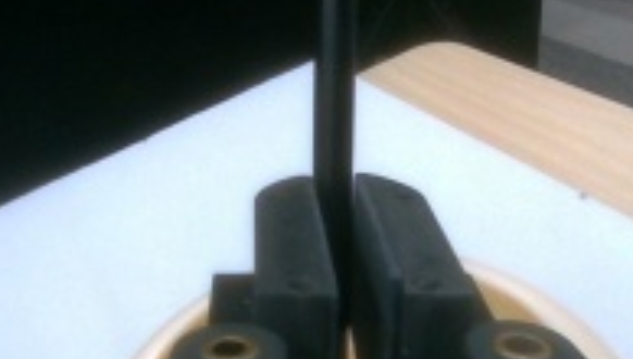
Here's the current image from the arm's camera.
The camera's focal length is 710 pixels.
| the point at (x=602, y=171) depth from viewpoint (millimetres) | 359 |
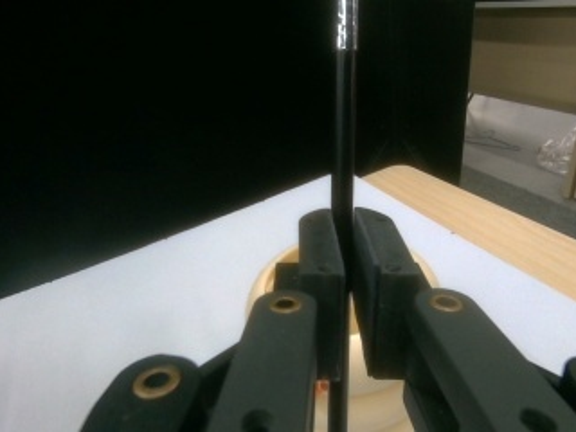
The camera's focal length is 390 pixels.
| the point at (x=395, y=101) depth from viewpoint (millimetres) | 1257 |
